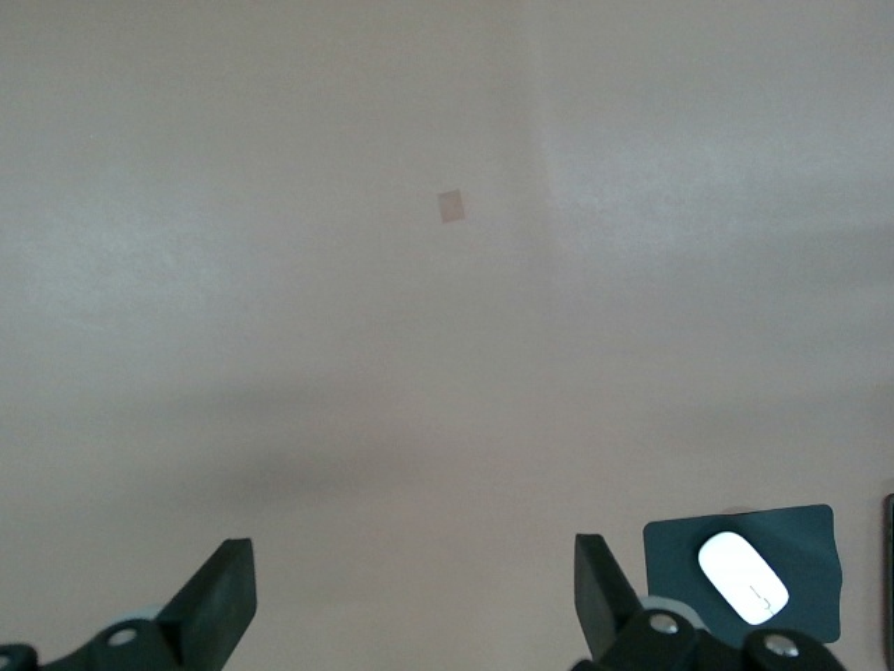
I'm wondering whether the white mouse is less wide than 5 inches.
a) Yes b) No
a) Yes
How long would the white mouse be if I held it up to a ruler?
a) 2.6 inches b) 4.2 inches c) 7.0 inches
b) 4.2 inches
